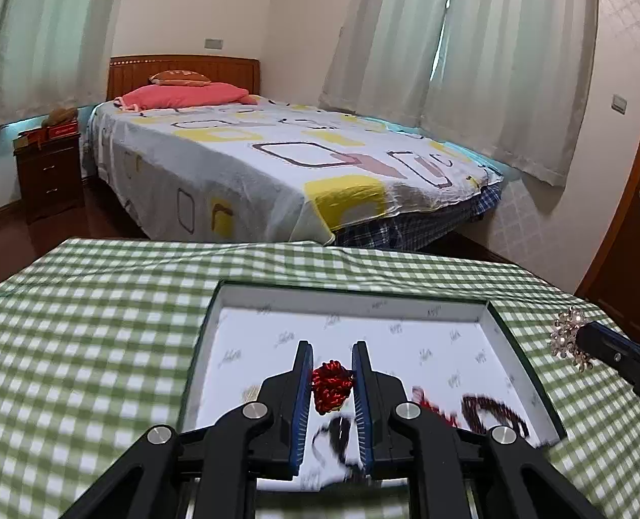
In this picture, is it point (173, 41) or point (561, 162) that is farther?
point (173, 41)

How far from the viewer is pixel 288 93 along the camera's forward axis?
7.596 feet

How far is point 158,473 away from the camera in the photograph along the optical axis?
5.0cm

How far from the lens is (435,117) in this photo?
1.577 m

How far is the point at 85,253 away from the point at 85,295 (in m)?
0.152

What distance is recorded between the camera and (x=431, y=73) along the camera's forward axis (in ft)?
4.980

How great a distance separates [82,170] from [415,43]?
2283 mm

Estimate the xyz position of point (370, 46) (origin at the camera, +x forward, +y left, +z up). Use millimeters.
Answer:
(1639, -304, 1375)

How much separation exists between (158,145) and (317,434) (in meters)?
0.927

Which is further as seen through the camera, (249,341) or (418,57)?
(418,57)

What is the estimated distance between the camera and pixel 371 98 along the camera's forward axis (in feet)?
5.760

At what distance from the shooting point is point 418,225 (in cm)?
87.8

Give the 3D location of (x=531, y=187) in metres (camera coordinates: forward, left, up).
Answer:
(1.369, -1.134, 0.409)

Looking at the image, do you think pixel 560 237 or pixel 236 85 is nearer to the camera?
pixel 560 237

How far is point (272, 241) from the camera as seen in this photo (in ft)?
1.802

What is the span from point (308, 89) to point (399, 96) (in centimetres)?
85.7

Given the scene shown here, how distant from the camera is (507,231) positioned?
5.060 feet

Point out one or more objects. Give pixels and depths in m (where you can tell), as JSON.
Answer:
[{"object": "knotted red ornament", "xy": [331, 386], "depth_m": 0.114}, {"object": "bracelet", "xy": [492, 407]}, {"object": "green-walled tray", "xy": [517, 356], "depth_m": 0.285}, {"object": "bed", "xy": [282, 166], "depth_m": 0.589}, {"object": "counter", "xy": [80, 343], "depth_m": 0.240}]
